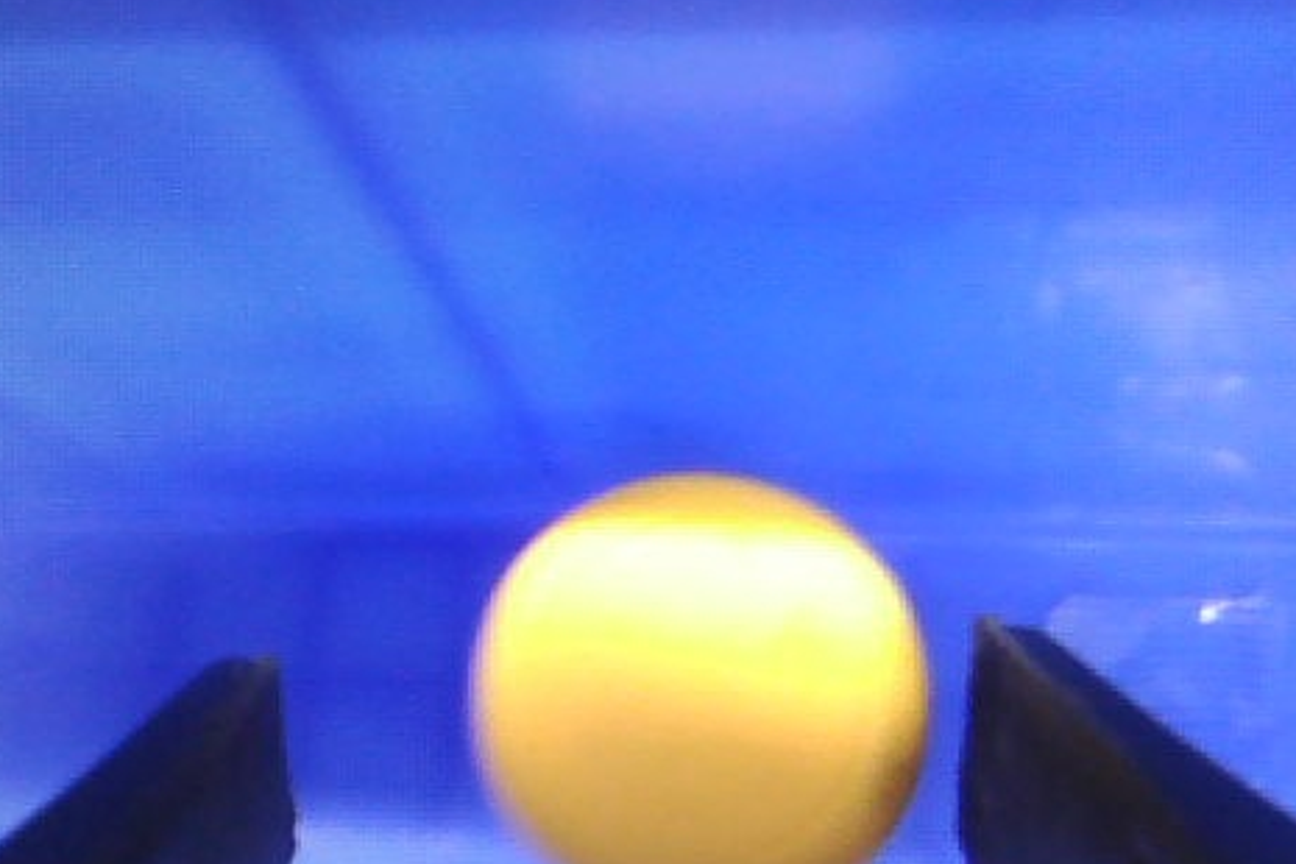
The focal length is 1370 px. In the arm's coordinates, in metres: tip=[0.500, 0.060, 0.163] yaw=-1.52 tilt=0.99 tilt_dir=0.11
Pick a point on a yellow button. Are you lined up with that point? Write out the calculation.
Yellow button: pixel (700, 678)
Spot straight below the gripper: (634, 754)
Gap right in the image ≈ 0.006 m
Gap up in the image ≈ 0.006 m
Image right, in the arm's axes = (cos(yaw), sin(yaw)) = (cos(-1.52), sin(-1.52)) = (0.051, -0.999)
Image up, in the arm's axes = (-sin(yaw), cos(yaw)) = (0.999, 0.051)
Move = gap right × image right + gap up × image up = 0.006 × (0.051, -0.999) + 0.006 × (0.999, 0.051) = (0.006, -0.006) m
New position = tip + move = (0.500, 0.060) + (0.006, -0.006) = (0.506, 0.054) m
Distance to move = √(0.006² + (-0.006)²) = 0.008 m
Lined up (within 0.02 m)? 0.008 < 0.02, so yes
